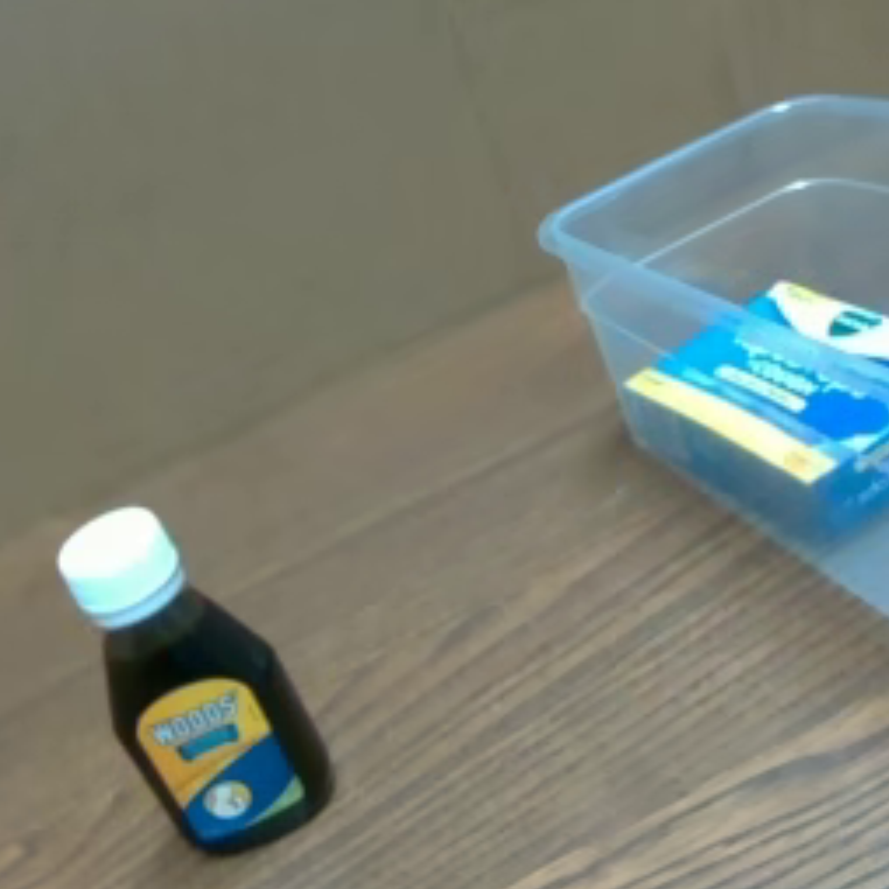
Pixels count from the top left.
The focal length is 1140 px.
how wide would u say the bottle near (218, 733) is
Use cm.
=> Roughly 5 cm
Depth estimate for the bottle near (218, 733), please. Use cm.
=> Roughly 33 cm
